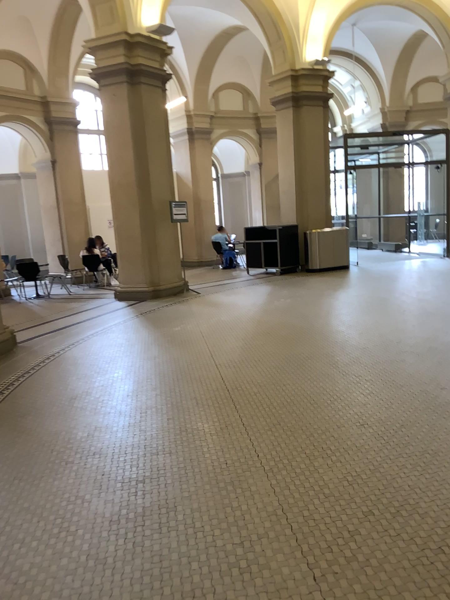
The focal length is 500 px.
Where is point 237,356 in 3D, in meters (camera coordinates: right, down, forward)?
(0.11, 0.58, 4.98)

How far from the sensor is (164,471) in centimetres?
284

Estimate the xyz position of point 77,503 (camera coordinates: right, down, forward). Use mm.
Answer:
(-766, 1060, 2570)

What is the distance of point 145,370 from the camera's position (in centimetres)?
475

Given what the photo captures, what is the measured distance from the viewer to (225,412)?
3.63m

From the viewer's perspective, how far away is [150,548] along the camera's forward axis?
218 centimetres

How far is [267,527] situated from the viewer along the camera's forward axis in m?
2.26

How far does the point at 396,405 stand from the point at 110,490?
80.2 inches

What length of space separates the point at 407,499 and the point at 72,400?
273cm

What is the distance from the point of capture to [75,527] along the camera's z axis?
2.37m

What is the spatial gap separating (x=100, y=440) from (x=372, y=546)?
1891 millimetres

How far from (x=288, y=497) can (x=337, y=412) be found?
1.12 metres

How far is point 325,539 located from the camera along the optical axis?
7.07 ft

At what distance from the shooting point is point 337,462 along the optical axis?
2805 mm

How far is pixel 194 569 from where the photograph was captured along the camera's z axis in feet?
6.66

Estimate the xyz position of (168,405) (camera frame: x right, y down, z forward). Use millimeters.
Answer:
(-441, 827, 3844)
